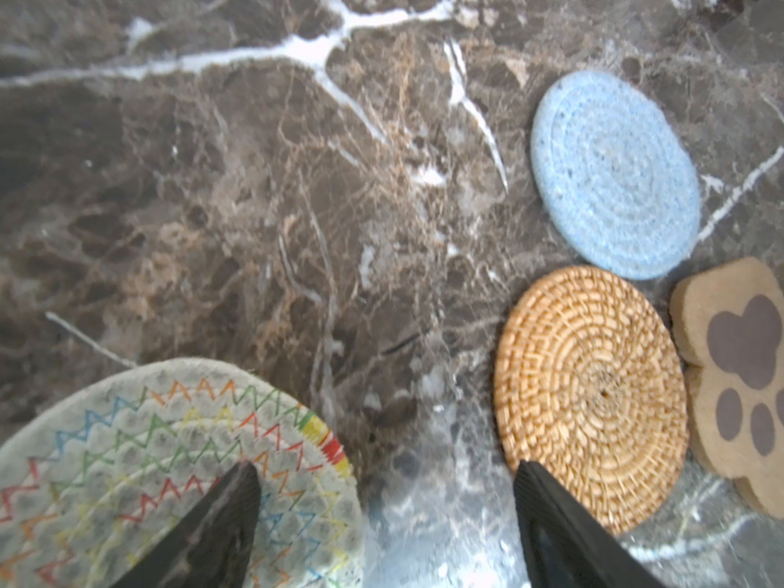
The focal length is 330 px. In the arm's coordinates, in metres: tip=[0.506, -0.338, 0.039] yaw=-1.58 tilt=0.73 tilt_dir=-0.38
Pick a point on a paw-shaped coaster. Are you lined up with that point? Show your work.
Paw-shaped coaster: at (755, 376)
Going straight down, the gripper lands at: (365, 465)
Gap right in the picture ≈ 0.212 m
Gap up in the picture ≈ 0.026 m
Picture right, in the arm's axes = (cos(yaw), sin(yaw)) = (cos(-1.58), sin(-1.58)) = (-0.009, -1.000)
Picture up, in the arm's axes = (-sin(yaw), cos(yaw)) = (1.000, -0.009)
Move = gap right × picture right + gap up × picture up = 0.212 × (-0.009, -1.000) + 0.026 × (1.000, -0.009) = (0.024, -0.212) m
Goal = tip + move = (0.506, -0.338) + (0.024, -0.212) = (0.530, -0.550) m
Length of the move = √(0.024² + (-0.212)²) = 0.213 m
Lined up (within 0.02 m)? 0.213 ≥ 0.02, so no
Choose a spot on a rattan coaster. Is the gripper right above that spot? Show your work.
Rattan coaster: at (589, 397)
Going straight down, the gripper lands at: (365, 465)
Gap right in the picture ≈ 0.098 m
Gap up in the picture ≈ 0.019 m
Picture right, in the arm's axes = (cos(yaw), sin(yaw)) = (cos(-1.58), sin(-1.58)) = (-0.009, -1.000)
Picture up, in the arm's axes = (-sin(yaw), cos(yaw)) = (1.000, -0.009)
Move = gap right × picture right + gap up × picture up = 0.098 × (-0.009, -1.000) + 0.019 × (1.000, -0.009) = (0.018, -0.098) m
Goal = tip + move = (0.506, -0.338) + (0.018, -0.098) = (0.524, -0.436) m
Length of the move = √(0.018² + (-0.098)²) = 0.100 m
Lined up (within 0.02 m)? 0.100 ≥ 0.02, so no
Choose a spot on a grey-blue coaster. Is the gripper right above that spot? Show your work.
Grey-blue coaster: at (612, 164)
Going straight down, the gripper lands at: (365, 465)
Gap right in the picture ≈ 0.125 m
Gap up in the picture ≈ 0.125 m
Picture right, in the arm's axes = (cos(yaw), sin(yaw)) = (cos(-1.58), sin(-1.58)) = (-0.009, -1.000)
Picture up, in the arm's axes = (-sin(yaw), cos(yaw)) = (1.000, -0.009)
Move = gap right × picture right + gap up × picture up = 0.125 × (-0.009, -1.000) + 0.125 × (1.000, -0.009) = (0.124, -0.126) m
Goal = tip + move = (0.506, -0.338) + (0.124, -0.126) = (0.630, -0.464) m
Length of the move = √(0.124² + (-0.126)²) = 0.177 m
Lined up (within 0.02 m)? 0.177 ≥ 0.02, so no
